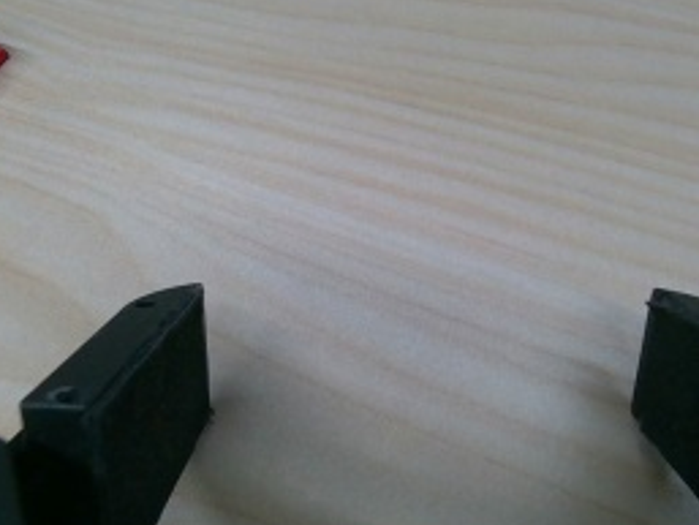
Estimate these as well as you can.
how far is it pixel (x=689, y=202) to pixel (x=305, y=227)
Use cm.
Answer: The distance is about 8.1 centimeters.
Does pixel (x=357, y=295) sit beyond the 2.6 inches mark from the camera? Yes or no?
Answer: Yes
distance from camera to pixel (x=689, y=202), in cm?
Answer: That's 12.4 centimeters.
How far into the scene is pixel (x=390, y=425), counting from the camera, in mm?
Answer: The depth is 101 millimeters.
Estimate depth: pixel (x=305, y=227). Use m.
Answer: 0.123 meters.
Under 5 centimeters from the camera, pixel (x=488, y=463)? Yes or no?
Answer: No
